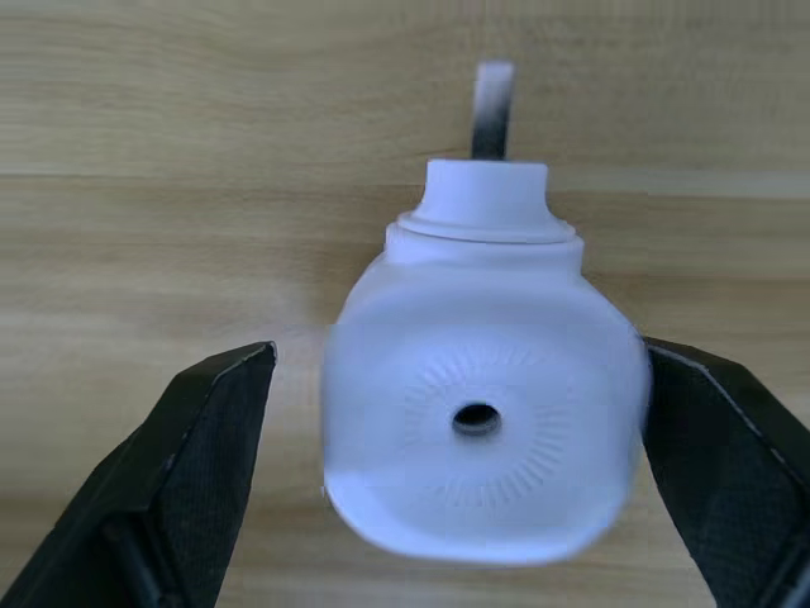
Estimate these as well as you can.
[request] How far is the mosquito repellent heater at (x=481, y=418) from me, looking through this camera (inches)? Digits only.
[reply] 3.3
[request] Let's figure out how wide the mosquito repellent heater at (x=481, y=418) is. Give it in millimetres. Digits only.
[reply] 49
